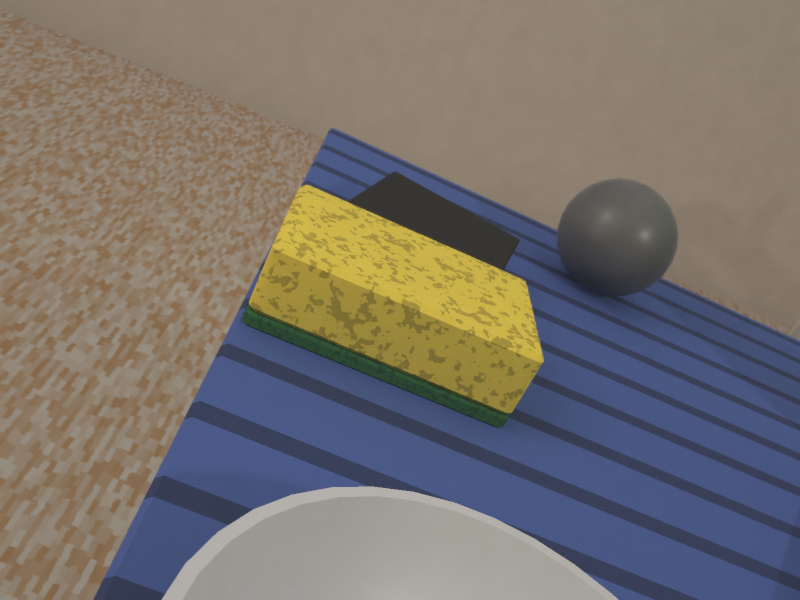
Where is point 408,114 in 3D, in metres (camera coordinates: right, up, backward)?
(0.028, 0.613, -2.768)

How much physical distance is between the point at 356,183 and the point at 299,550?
314mm

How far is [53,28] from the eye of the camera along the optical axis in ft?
8.340

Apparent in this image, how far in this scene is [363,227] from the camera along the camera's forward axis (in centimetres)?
32.5

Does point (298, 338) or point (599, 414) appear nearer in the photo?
point (298, 338)

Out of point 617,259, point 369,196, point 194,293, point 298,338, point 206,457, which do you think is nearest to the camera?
point 206,457

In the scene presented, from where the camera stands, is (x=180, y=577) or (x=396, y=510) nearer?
(x=180, y=577)

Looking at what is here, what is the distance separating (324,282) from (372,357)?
3.3cm

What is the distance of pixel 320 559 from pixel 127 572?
44 mm

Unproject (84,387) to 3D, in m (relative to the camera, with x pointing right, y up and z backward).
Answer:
(-0.475, -0.132, -1.262)

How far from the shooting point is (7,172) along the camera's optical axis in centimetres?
170.4

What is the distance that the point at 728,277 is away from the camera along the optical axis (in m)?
3.186

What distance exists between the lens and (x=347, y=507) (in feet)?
0.605

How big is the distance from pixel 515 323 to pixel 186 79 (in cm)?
254.9

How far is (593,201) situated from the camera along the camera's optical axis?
454 millimetres

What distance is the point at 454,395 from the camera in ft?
0.994

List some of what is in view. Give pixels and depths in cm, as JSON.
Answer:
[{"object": "sponge", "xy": [397, 307], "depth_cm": 28.7}]

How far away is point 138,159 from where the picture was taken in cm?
202.6
